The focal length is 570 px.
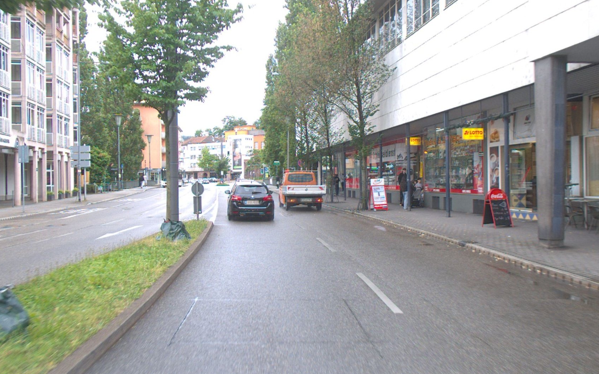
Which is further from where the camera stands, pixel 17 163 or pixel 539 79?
pixel 17 163

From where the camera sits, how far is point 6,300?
475 cm

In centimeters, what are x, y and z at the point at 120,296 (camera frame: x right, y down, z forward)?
(-217, 126, 696)

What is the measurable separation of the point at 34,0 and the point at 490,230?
44.4ft

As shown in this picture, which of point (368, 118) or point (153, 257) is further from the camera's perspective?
point (368, 118)

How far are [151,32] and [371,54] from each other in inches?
597

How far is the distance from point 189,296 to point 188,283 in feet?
3.07

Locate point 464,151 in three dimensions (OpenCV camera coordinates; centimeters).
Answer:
(679, -138, 2360)

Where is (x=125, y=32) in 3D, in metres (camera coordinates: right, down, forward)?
(-3.93, -3.33, 12.84)

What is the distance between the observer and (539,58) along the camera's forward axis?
484 inches

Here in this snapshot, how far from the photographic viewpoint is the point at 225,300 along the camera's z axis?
7.37 m

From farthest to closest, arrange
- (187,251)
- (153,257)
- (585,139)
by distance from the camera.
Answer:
(585,139) → (187,251) → (153,257)

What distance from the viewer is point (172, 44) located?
1246 centimetres

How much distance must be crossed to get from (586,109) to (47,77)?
1633 inches

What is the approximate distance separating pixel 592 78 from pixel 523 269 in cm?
706

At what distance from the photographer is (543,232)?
40.5 ft

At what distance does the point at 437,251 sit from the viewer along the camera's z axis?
12844mm

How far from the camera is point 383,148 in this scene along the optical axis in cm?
3502

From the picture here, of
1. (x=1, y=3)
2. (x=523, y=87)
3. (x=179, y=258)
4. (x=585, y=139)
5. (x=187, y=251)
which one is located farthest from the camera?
(x=585, y=139)

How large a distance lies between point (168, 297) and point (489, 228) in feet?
37.4

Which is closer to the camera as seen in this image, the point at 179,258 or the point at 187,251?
the point at 179,258

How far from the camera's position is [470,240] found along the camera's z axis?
14.4 meters

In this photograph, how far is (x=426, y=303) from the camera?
24.5 ft
